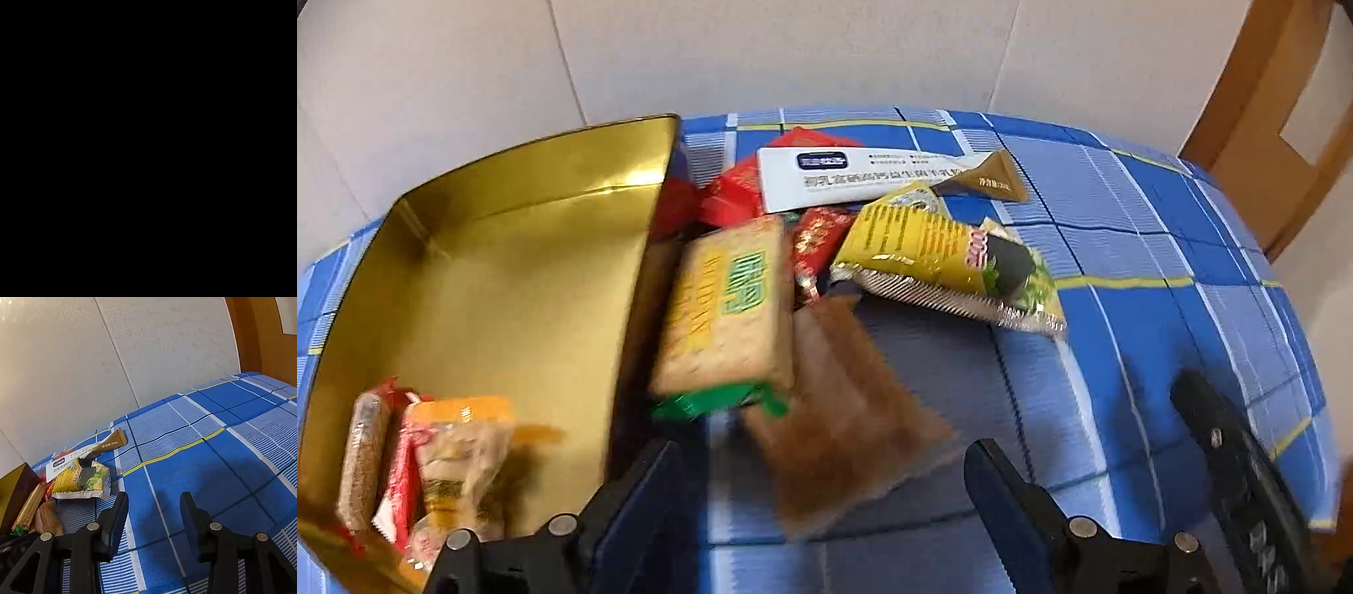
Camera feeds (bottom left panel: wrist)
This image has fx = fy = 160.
From the lens, the point at (43, 445) is about 39.1 centimetres away.
Measured from the camera, the farther of the point at (116, 560) and the point at (248, 335) is the point at (248, 335).
Measured from the camera, the point at (268, 439) is 17.4 centimetres away.
In camera coordinates, the point at (70, 423) has a depth of 38.6 centimetres.
The distance from the camera to the point at (281, 499) comes out to 11.1 centimetres.
The 3D distance between the point at (116, 560) and the point at (70, 423) comes to 35.6 centimetres.
The distance of the point at (281, 499) from the point at (43, 445) is about 51.6 centimetres.
